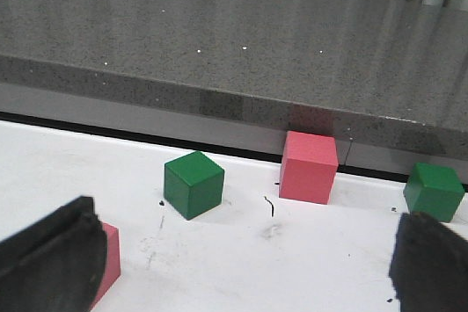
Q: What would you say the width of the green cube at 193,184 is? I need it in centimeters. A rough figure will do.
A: about 7 cm
